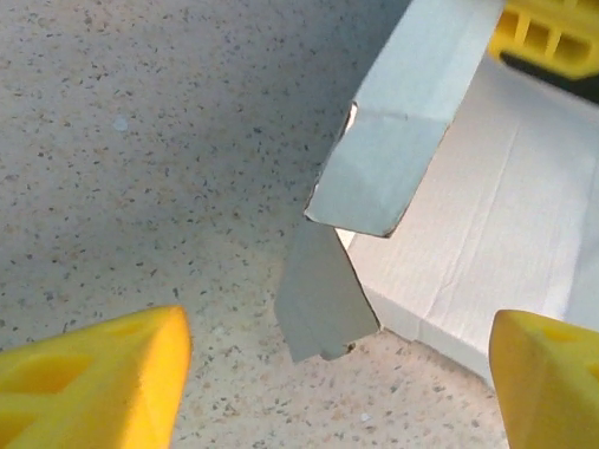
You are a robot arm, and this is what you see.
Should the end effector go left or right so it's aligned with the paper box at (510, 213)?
Right
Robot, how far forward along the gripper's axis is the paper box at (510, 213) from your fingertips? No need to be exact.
0.17m
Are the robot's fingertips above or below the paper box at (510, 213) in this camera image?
Below
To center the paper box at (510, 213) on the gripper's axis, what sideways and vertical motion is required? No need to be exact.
Right 0.10m, then down 0.08m
